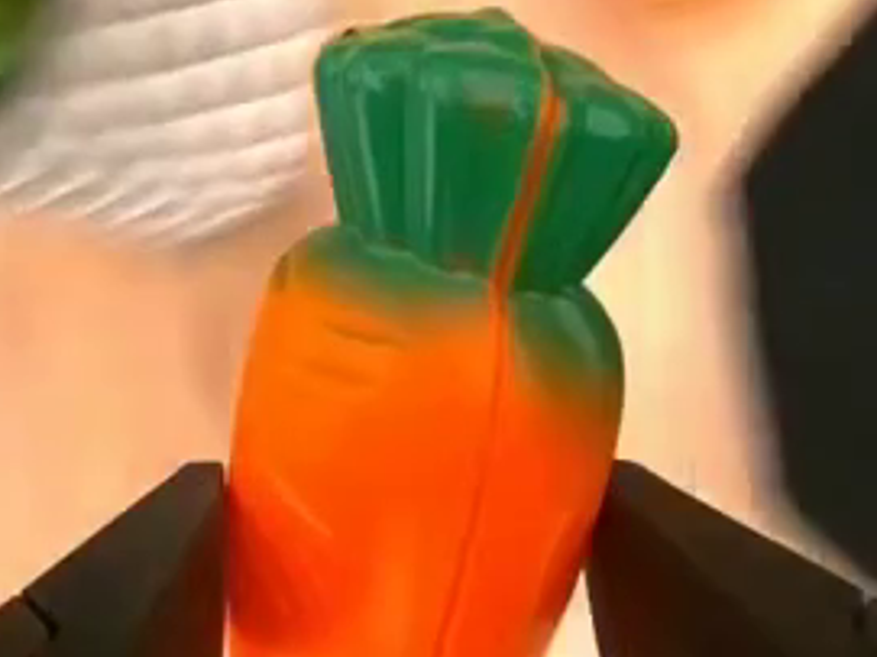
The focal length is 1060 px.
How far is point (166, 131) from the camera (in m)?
0.293
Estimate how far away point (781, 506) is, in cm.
28.1
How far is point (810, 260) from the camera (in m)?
0.280
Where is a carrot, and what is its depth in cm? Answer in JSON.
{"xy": [432, 386], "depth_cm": 8.3}
